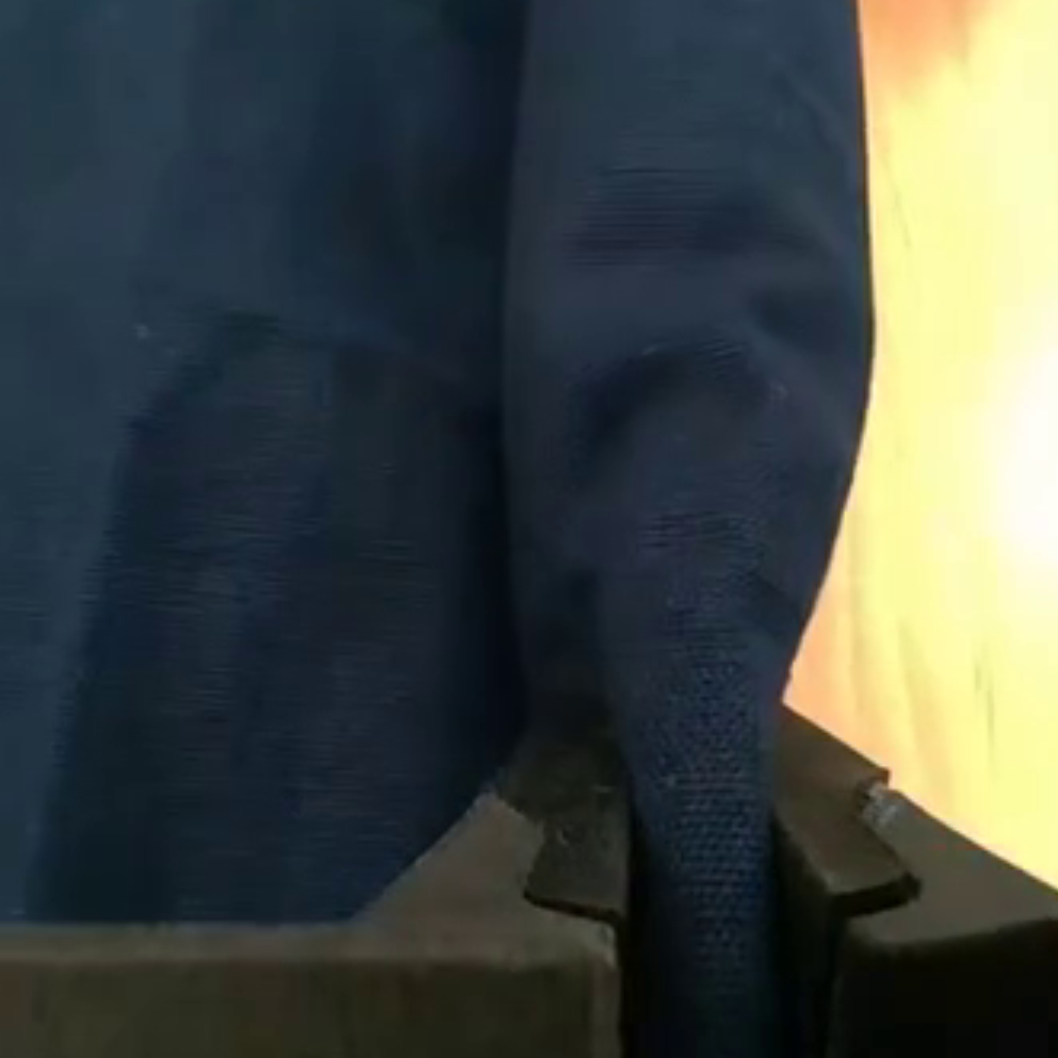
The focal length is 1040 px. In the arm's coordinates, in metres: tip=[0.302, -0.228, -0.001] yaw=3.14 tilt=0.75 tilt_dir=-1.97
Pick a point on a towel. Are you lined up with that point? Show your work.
Towel: at (676, 765)
Spot straight below the gripper: (641, 719)
Gap right in the picture: about -0.009 m, after correcting for the viewing angle (in raw pixels, the point is right of the landing spot)
Gap up in the picture: about -0.008 m
Picture right, in the arm's axes = (cos(yaw), sin(yaw)) = (cos(3.14), sin(3.14)) = (-1.000, 0.002)
Picture up, in the arm's axes = (-sin(yaw), cos(yaw)) = (-0.002, -1.000)
Move = gap right * picture right + gap up * picture up = -0.009 * (-1.000, 0.002) + (-0.008) * (-0.002, -1.000) = (0.009, 0.008) m
Target = tip + move = (0.302, -0.228) + (0.009, 0.008) = (0.311, -0.220) m
Length of the move = sqrt(0.009^2 + 0.008^2) = 0.012 m
Lined up (within 0.02 m)? 0.012 < 0.02, so yes
